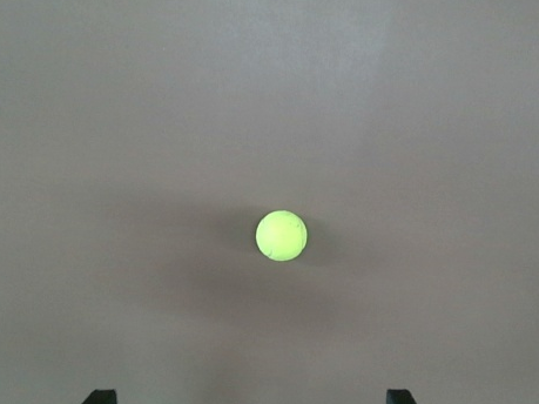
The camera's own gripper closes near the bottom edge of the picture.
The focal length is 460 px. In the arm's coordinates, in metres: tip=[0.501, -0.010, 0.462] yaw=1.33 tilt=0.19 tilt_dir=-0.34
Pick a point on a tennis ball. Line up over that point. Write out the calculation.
Tennis ball: pixel (282, 230)
Where the gripper would land: (280, 176)
Gap right in the image ≈ 0.002 m
Gap up in the image ≈ -0.062 m
Image right, in the arm's axes = (cos(yaw), sin(yaw)) = (cos(1.33), sin(1.33)) = (0.238, 0.971)
Image up, in the arm's axes = (-sin(yaw), cos(yaw)) = (-0.971, 0.238)
Move = gap right × image right + gap up × image up = 0.002 × (0.238, 0.971) + (-0.062) × (-0.971, 0.238) = (0.061, -0.013) m
Target = tip + move = (0.501, -0.010) + (0.061, -0.013) = (0.562, -0.023) m
Length of the move = √(0.061² + (-0.013)²) = 0.062 m
Lined up before moving (within 0.02 m)? 0.062 ≥ 0.02, so no
